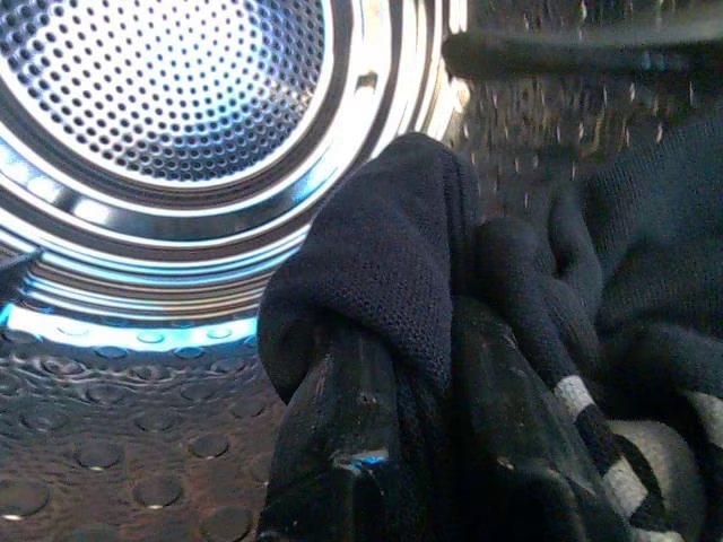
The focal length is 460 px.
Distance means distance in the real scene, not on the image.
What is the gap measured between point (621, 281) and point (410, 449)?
0.218 ft

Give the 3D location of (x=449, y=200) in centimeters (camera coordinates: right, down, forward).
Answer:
(1.8, -1.4, 9.6)

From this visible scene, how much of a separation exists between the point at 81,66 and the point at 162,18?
89mm

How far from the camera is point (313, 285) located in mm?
74

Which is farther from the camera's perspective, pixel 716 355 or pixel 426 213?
pixel 426 213

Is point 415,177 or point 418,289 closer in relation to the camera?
point 418,289

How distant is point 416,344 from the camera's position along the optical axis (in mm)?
67

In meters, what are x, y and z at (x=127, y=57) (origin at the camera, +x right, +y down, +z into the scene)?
(-0.229, -0.207, 0.445)

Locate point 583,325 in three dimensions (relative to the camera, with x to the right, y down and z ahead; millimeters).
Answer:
(43, 11, 88)

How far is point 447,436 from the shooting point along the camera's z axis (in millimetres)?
67

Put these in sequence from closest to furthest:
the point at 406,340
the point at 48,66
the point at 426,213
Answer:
the point at 406,340 → the point at 426,213 → the point at 48,66

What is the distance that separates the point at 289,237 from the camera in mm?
506

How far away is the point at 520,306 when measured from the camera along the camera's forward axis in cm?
8.2

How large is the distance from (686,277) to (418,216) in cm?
6.0

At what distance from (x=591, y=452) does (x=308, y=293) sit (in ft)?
0.160

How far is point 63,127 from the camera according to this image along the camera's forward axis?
0.448m

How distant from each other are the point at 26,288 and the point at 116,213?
10.7cm

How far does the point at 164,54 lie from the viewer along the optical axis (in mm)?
455

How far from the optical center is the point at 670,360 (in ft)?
0.253

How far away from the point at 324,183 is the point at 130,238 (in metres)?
0.213

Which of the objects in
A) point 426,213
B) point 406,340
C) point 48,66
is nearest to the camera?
point 406,340

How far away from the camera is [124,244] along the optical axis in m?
0.454
